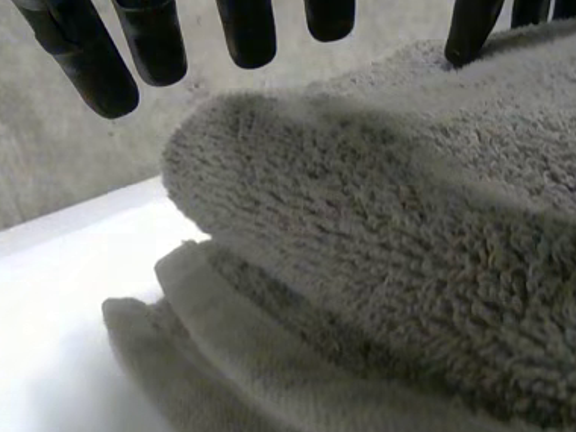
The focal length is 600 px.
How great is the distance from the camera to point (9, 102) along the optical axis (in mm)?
570

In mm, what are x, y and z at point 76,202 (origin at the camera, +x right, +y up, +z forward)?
(-203, 12, 602)

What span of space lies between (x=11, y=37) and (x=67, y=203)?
0.154 metres

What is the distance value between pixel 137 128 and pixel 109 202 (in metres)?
0.091

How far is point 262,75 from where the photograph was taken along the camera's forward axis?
2.274ft

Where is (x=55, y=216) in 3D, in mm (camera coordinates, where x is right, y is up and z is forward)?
(-213, -1, 576)

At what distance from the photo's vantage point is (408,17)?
0.796 m

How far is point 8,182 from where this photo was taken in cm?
57.3

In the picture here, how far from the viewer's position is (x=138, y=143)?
630mm

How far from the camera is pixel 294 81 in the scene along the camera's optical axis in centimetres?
71.5

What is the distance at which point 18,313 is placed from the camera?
0.389 meters

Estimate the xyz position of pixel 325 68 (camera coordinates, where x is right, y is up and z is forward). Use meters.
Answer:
(0.047, 0.177, 0.737)

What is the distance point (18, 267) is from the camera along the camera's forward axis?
46.4 cm

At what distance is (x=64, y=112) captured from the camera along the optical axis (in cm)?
59.4
